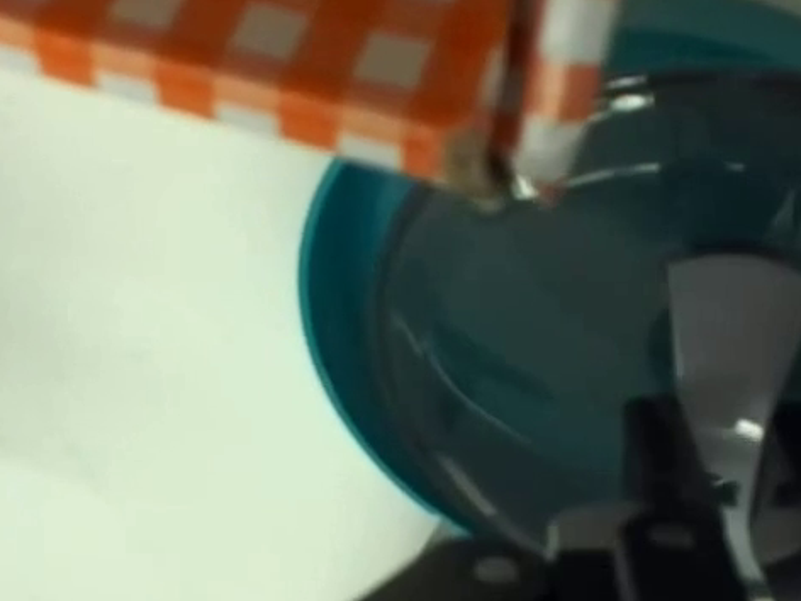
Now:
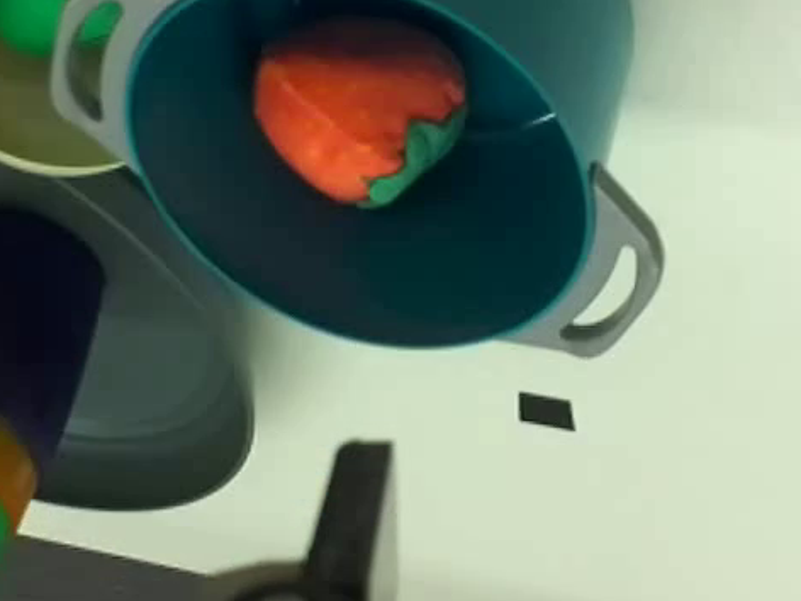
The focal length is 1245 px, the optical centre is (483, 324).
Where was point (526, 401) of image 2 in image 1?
out of view
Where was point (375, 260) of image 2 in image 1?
out of view
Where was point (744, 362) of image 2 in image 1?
out of view
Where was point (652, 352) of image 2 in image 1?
out of view
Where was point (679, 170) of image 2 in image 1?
out of view
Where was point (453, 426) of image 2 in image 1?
out of view
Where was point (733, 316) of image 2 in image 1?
out of view
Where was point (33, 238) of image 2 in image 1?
out of view
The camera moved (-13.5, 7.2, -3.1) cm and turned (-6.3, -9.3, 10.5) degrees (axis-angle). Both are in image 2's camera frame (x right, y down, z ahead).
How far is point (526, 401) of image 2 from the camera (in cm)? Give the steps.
In image 1: out of view, so can't triangulate
Estimated depth ≈ 47.8 cm
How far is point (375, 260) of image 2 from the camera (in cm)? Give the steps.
In image 1: out of view, so can't triangulate
Estimated depth ≈ 35.0 cm
